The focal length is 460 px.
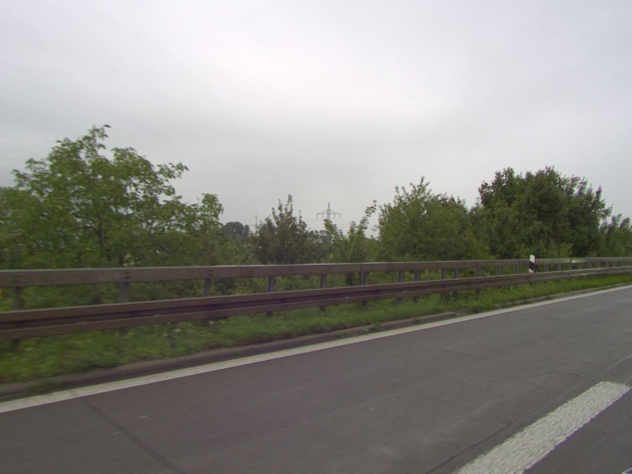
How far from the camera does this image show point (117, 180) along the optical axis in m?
11.5

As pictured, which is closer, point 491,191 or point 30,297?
point 30,297

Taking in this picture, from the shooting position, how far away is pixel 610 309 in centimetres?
1228

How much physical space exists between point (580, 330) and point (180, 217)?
9.24 meters

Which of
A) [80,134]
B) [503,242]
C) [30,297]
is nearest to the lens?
[30,297]

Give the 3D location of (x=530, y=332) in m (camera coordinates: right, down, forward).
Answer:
(3.79, 1.65, 8.69)

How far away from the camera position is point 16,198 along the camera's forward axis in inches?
330

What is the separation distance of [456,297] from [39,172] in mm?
10583

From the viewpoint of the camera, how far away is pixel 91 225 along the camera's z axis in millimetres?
10185

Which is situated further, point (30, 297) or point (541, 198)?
point (541, 198)

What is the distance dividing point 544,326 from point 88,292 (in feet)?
28.5

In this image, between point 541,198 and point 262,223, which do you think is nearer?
point 262,223

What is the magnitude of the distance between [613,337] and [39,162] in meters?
12.1

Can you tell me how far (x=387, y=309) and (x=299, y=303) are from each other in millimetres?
2599

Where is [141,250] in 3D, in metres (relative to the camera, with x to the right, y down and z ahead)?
(-4.02, 0.30, 10.25)

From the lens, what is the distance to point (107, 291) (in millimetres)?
7815

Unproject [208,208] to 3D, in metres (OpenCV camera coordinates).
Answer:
(-3.07, -0.77, 12.85)

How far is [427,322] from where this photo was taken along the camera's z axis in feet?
30.8

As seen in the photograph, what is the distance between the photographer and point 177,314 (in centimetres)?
617

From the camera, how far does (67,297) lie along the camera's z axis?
25.4ft

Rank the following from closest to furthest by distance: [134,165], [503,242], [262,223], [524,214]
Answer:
[134,165], [262,223], [503,242], [524,214]

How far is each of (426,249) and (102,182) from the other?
51.6 feet

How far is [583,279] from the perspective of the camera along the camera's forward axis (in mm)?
19939
